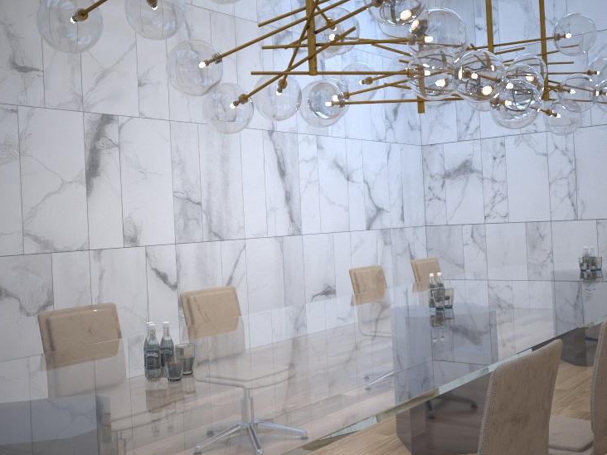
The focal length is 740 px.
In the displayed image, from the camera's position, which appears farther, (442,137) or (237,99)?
(442,137)

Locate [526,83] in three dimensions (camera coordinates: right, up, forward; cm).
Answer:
(122, 79, 397)

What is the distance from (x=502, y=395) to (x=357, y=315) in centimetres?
240

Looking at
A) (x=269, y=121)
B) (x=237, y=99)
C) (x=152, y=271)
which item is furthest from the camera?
(x=269, y=121)

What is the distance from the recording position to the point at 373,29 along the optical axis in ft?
34.1

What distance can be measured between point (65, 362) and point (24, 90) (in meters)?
3.65

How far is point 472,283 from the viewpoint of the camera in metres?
6.06

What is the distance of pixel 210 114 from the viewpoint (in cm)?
397

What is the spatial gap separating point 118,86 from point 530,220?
6053 millimetres

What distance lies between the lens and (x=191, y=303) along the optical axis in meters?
4.78

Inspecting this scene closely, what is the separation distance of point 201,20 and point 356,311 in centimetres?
448

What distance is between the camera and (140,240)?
7.17 metres

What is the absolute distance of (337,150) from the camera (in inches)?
380

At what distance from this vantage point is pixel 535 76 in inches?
169

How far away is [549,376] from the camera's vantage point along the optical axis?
228 centimetres

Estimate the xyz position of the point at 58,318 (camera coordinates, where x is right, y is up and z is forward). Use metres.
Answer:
(-1.33, -0.49, 4.06)

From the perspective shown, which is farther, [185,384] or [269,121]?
[269,121]

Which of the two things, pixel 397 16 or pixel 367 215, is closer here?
pixel 397 16

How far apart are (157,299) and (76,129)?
181 cm

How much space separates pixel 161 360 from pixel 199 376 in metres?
0.16

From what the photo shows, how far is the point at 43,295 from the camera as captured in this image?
20.9 ft

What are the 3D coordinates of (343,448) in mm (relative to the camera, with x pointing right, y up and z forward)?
(250, -1365, 4564)

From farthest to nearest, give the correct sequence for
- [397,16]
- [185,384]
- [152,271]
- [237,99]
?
[152,271], [237,99], [397,16], [185,384]
